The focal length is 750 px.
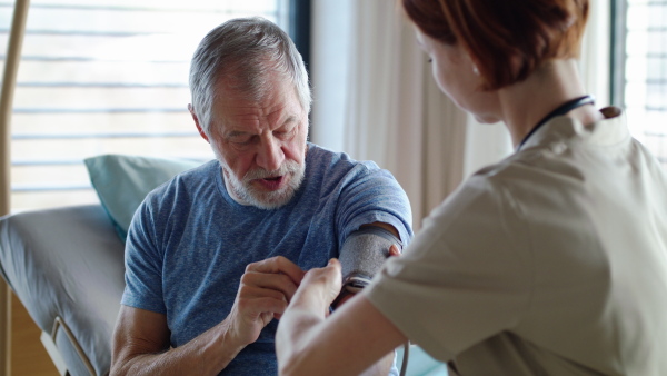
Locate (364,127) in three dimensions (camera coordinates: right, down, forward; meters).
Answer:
(0.12, -0.25, 3.05)

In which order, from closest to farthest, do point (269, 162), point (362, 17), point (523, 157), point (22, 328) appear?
point (523, 157) → point (269, 162) → point (22, 328) → point (362, 17)

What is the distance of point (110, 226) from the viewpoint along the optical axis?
2.31m

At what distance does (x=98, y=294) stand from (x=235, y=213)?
26.1 inches

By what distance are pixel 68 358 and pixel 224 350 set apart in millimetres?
786

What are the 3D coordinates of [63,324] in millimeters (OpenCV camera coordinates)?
(-718, 362, 1989)

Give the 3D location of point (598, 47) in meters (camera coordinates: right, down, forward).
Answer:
(0.91, -0.48, 2.56)

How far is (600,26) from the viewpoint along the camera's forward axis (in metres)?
2.58

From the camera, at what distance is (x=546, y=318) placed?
88 centimetres

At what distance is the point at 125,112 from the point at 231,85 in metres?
1.72

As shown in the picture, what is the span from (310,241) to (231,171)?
247mm

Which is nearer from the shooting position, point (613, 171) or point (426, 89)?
point (613, 171)

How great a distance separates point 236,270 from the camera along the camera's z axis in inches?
60.3

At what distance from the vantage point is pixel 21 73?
2900mm

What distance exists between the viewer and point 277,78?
1.51 m

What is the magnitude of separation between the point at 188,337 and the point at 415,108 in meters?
1.76

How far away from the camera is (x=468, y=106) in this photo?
1.01 m

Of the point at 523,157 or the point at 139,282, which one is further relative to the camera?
the point at 139,282

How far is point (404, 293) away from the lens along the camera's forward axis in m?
0.87

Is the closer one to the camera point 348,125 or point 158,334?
point 158,334

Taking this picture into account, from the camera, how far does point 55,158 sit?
2.98m

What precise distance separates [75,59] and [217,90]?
1.68 metres

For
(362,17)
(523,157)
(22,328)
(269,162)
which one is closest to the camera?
(523,157)
